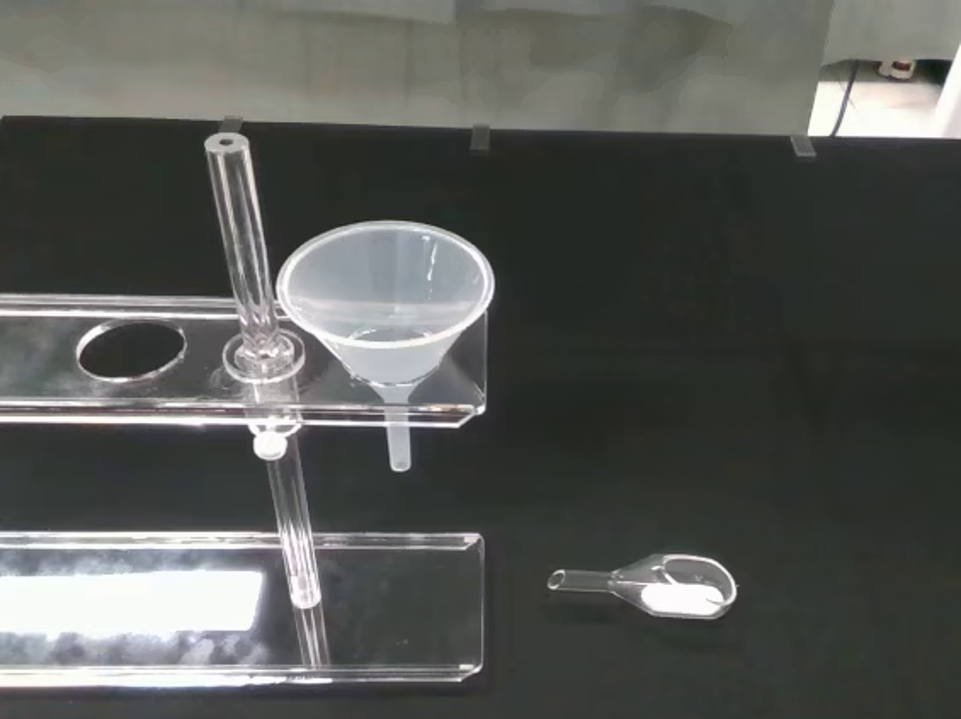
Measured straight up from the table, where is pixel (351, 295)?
Its height is 20.2 cm.
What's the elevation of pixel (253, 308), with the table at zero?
Its height is 20.9 cm.
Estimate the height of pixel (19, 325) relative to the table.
Its height is 18.6 cm.
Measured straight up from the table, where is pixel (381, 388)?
It's 18.3 cm up.
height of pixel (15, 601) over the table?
It's 0.0 cm up.
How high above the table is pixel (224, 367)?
Its height is 18.3 cm.
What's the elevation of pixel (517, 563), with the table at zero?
It's 0.0 cm up.
